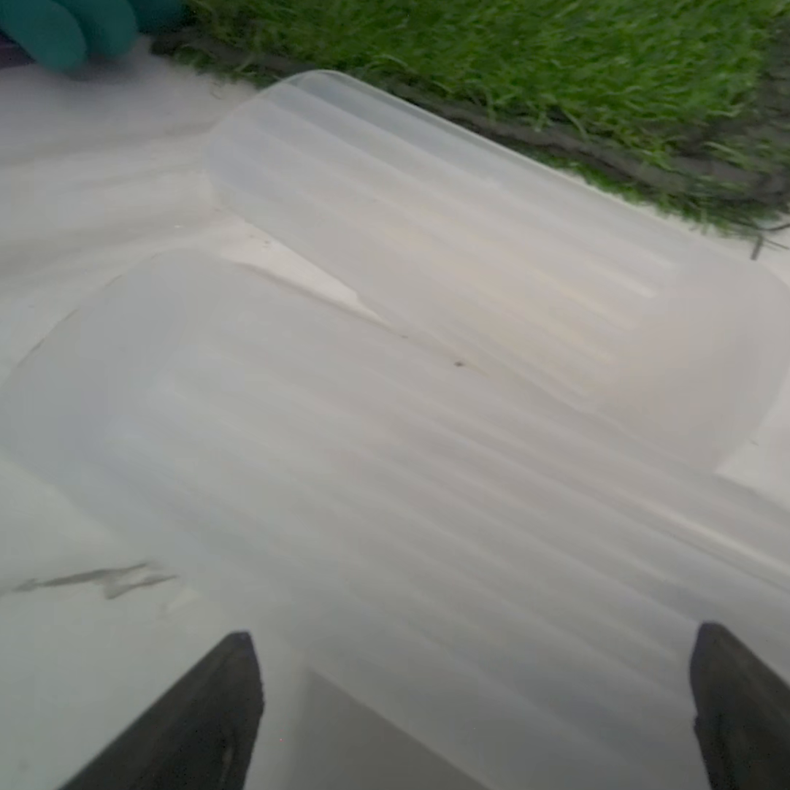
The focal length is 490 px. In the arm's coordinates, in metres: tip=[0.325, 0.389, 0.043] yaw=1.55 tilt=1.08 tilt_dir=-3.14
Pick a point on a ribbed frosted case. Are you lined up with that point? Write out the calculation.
Ribbed frosted case: pixel (490, 563)
Going straight down, the gripper lands at: (476, 671)
Error right in the image ≈ 0.004 m
Error up in the image ≈ 0.023 m
Image right, in the arm's axes = (cos(yaw), sin(yaw)) = (cos(1.55), sin(1.55)) = (0.021, 1.000)
Image up, in the arm's axes = (-sin(yaw), cos(yaw)) = (-1.000, 0.021)
Move = error right × image right + error up × image up = 0.004 × (0.021, 1.000) + 0.023 × (-1.000, 0.021) = (-0.023, 0.004) m
New position = tip + move = (0.325, 0.389) + (-0.023, 0.004) = (0.302, 0.393) m
Distance to move = √((-0.023)² + 0.004²) = 0.023 m
Lined up (within 0.02 m)? 0.023 ≥ 0.02, so no
